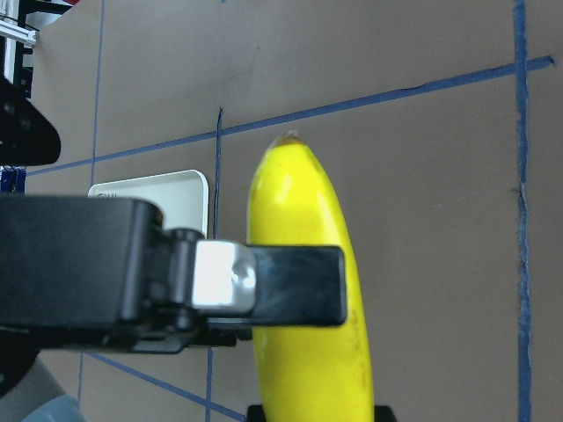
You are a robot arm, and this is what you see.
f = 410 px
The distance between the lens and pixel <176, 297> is 4.0 inches.
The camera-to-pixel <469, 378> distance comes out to 14.5 inches.
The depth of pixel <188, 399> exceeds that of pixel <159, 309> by 20.0 inches.
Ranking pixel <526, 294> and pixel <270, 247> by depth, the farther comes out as pixel <526, 294>.
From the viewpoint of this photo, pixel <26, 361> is 6.1 inches away.
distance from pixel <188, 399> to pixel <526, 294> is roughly 19.2 inches
